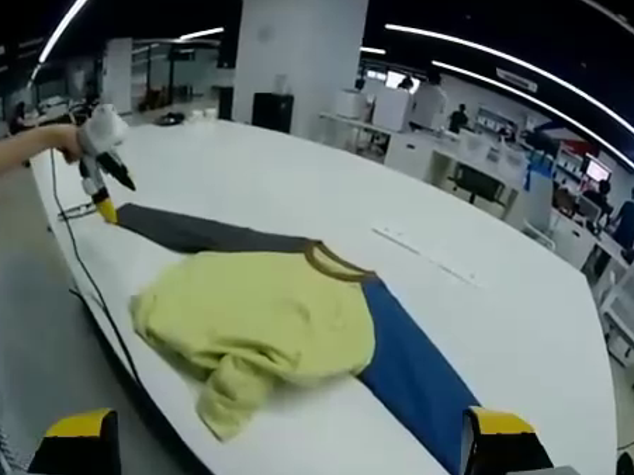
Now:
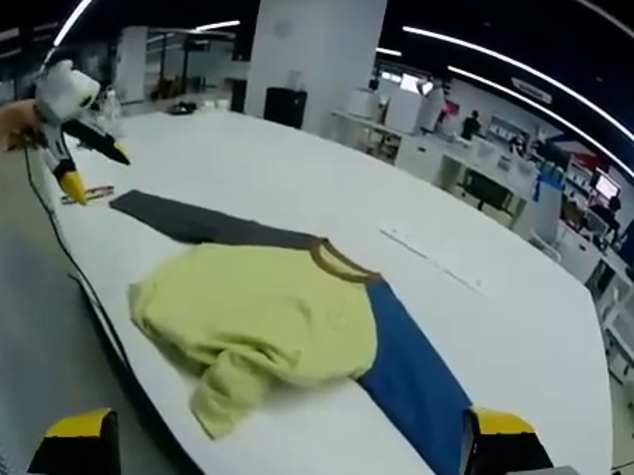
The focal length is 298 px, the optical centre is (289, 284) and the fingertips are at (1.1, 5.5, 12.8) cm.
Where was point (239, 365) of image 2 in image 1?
[242, 369]
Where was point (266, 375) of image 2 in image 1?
[269, 376]
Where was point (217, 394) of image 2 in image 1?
[222, 397]
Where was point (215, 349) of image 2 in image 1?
[218, 353]
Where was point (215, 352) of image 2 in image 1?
[218, 356]
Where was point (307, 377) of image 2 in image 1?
[307, 375]
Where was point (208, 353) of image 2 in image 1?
[211, 358]
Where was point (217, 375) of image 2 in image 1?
[221, 380]
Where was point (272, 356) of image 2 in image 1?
[273, 357]
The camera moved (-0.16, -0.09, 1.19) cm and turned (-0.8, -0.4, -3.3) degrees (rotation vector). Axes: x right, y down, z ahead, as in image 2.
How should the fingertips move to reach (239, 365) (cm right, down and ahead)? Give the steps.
Match in image 1: (242, 369)
Lens distortion: small
With the camera's turn undone = (242, 369) rotated by (0.8, 0.4, 3.3) degrees = (240, 362)
Disparity in y = 362 - 365 = -3 px, too small to triangulate
Estimated depth ≈ 28.5 cm
Right of the camera ≈ -5.0 cm
Down from the camera ≈ 8.1 cm
Offset = (right, down, depth) - fingertips = (-5.0, 8.1, 28.5) - (1.1, 5.5, 12.8) = (-6.1, 2.6, 15.7) cm
Would closing now pinch that exact spot? no
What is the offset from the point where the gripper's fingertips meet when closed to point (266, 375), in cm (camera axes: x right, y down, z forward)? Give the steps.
Match in image 1: (269, 376)
Lens distortion: small
With the camera's turn undone = (269, 376) rotated by (0.8, 0.4, 3.3) degrees = (266, 370)
Disparity in y = 370 - 375 = -5 px, too small to triangulate
Estimated depth ≈ 29.9 cm
Right of the camera ≈ -2.5 cm
Down from the camera ≈ 9.5 cm
Offset = (right, down, depth) - fingertips = (-2.5, 9.5, 29.9) - (1.1, 5.5, 12.8) = (-3.6, 4.0, 17.1) cm
Would closing now pinch that exact spot? no
